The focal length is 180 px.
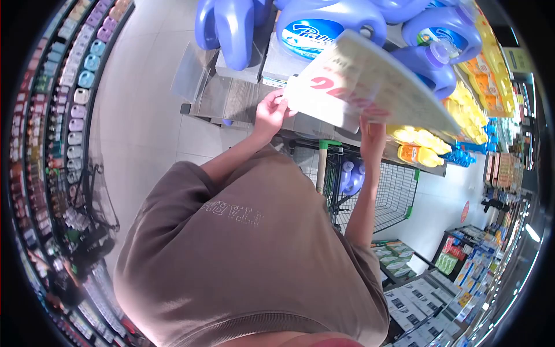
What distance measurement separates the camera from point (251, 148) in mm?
373

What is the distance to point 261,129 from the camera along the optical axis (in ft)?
1.190

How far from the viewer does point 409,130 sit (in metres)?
0.499

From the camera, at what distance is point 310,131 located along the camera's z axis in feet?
2.158

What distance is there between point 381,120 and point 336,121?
0.120m

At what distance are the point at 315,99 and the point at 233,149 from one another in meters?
0.230

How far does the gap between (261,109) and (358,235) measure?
377mm

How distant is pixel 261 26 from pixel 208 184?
1.695 ft

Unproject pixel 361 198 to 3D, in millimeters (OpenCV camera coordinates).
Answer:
(203, 68, 405)

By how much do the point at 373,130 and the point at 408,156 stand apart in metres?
0.462

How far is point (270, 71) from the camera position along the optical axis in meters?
0.413

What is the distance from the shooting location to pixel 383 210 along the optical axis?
1087 millimetres

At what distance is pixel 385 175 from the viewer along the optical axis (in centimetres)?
115.5

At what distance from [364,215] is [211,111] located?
59.0 cm

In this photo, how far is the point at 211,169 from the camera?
0.359m

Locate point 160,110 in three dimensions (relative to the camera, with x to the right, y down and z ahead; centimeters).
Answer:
(-94.5, -48.5, 113.0)

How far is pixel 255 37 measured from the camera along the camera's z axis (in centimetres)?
45.4

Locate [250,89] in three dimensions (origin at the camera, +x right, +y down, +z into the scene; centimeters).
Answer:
(-10.6, -29.9, 59.6)
